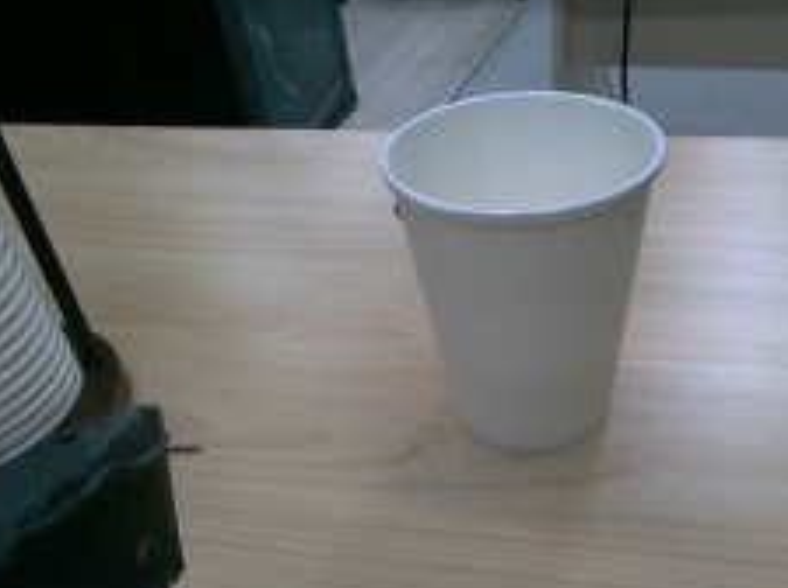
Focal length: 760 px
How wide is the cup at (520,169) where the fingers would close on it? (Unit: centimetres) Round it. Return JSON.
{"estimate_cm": 6}
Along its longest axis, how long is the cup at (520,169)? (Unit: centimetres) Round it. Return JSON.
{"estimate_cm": 10}
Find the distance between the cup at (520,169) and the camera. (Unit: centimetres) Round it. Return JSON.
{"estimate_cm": 24}
